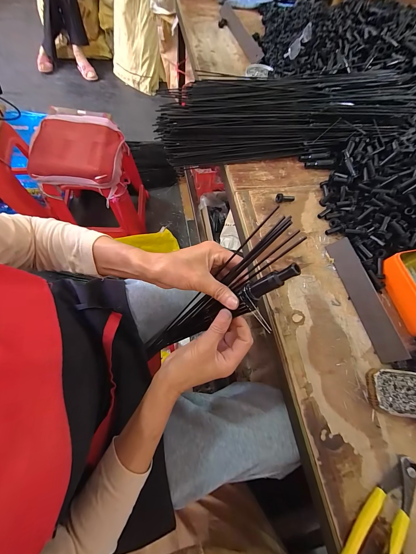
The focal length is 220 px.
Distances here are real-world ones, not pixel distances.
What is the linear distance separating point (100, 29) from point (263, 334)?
7.650ft

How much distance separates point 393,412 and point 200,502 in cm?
50.9

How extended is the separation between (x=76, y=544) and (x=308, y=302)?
435 mm

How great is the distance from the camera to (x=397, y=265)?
0.392m

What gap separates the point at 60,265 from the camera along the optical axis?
1.143 feet

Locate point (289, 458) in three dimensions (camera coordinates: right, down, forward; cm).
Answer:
(12.3, 27.4, 33.8)

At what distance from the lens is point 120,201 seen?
0.906 meters

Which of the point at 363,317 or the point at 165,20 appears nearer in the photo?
the point at 363,317

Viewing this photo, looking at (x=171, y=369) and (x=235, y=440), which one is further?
(x=235, y=440)

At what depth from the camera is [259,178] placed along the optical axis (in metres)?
0.486

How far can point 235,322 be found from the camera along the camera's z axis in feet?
0.965

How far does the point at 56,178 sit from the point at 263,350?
3.560 ft

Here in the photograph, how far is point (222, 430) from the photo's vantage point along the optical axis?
35.9 cm

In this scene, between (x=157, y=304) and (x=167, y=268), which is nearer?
(x=167, y=268)

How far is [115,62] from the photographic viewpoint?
1.543 m

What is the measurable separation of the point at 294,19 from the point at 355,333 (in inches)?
35.73

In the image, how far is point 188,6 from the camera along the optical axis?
73.6cm

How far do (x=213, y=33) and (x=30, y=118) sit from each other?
1371 millimetres

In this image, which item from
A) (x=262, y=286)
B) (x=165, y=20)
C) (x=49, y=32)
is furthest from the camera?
(x=49, y=32)

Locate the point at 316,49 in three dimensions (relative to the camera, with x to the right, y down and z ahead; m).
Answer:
(0.306, -0.639, 0.636)

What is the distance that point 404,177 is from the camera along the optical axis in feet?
1.424

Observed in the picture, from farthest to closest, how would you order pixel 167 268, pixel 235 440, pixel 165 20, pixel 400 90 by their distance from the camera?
pixel 165 20 > pixel 400 90 > pixel 235 440 > pixel 167 268

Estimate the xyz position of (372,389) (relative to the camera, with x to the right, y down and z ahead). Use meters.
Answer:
(0.242, 0.165, 0.330)
